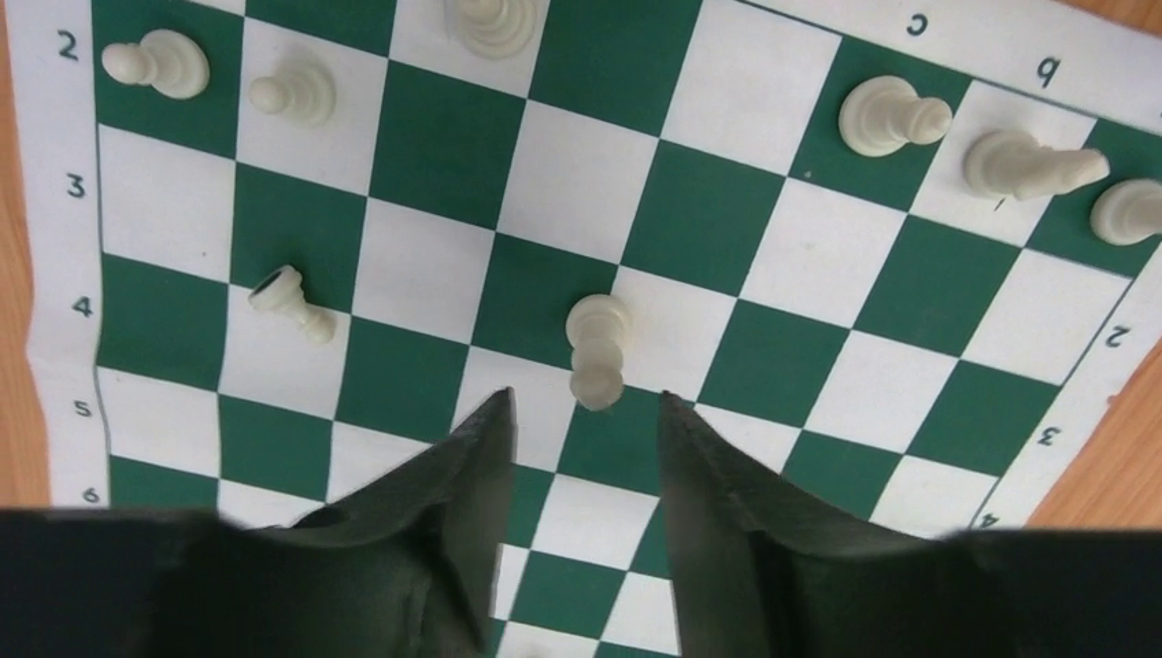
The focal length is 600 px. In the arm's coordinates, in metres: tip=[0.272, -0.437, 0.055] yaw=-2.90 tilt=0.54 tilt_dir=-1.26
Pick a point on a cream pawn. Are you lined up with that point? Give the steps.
Cream pawn: at (599, 350)
Where the gripper would land: (585, 404)
Gap right in the picture ≈ 0.003 m
Gap up in the picture ≈ 0.011 m
Picture right, in the arm's axes = (cos(yaw), sin(yaw)) = (cos(-2.90), sin(-2.90)) = (-0.971, -0.239)
Picture up, in the arm's axes = (-sin(yaw), cos(yaw)) = (0.239, -0.971)
Move = gap right × picture right + gap up × picture up = 0.003 × (-0.971, -0.239) + 0.011 × (0.239, -0.971) = (0.000, -0.011) m
Goal = tip + move = (0.272, -0.437) + (0.000, -0.011) = (0.272, -0.448) m
Distance to move = √(0.000² + (-0.011)²) = 0.011 m
Lined up (within 0.02 m)? 0.011 < 0.02, so yes
